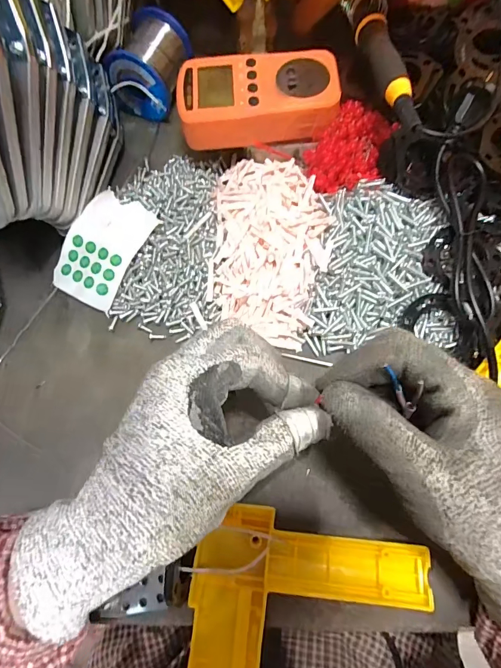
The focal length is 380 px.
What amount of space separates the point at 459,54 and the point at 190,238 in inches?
10.54

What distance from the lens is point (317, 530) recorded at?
264mm

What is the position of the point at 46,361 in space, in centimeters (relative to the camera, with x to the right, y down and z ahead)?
(-16.4, 2.2, 30.0)

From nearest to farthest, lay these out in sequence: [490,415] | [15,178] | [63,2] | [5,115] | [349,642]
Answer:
[490,415]
[5,115]
[15,178]
[63,2]
[349,642]

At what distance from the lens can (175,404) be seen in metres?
0.160

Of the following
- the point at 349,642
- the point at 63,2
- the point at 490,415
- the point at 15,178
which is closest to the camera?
the point at 490,415

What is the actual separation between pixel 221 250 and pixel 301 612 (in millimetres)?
262

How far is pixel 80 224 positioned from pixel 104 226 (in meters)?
0.020

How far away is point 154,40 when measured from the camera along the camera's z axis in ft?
1.120

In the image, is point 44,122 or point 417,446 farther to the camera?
point 44,122

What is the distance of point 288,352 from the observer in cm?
30.0

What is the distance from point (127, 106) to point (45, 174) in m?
0.151

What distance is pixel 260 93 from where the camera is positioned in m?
0.299

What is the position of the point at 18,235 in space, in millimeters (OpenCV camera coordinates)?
(-209, -89, 337)

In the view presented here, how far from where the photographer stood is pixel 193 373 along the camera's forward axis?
0.546 feet

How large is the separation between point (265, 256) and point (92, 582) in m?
0.235

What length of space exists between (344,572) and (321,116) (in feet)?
1.094

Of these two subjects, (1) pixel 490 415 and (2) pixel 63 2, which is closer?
(1) pixel 490 415

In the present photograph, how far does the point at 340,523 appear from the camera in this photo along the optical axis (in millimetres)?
266

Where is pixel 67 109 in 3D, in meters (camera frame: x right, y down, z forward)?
(-0.133, -0.163, 0.274)

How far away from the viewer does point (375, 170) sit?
0.307 metres

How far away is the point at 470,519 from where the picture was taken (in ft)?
0.569

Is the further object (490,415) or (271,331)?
(271,331)
